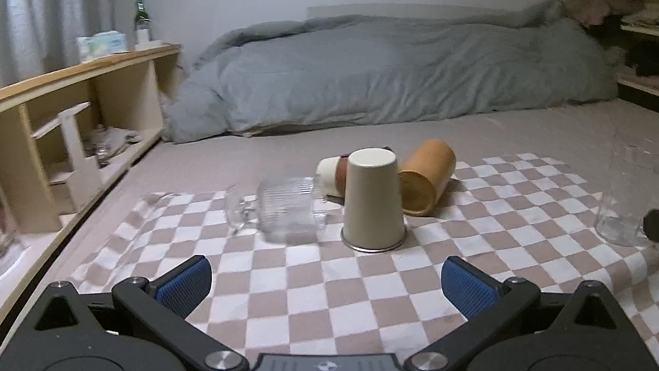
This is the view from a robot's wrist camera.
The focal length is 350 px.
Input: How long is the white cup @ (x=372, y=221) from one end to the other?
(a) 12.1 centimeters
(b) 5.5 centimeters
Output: a
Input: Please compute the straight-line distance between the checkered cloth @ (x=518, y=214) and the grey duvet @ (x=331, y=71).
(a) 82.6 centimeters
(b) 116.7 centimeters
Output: a
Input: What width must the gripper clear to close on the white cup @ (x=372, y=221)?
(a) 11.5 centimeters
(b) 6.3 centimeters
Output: b
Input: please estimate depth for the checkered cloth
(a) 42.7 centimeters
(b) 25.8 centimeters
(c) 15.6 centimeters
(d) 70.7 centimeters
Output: a
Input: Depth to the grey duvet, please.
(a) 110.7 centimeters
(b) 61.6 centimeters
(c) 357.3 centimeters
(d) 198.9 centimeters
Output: a
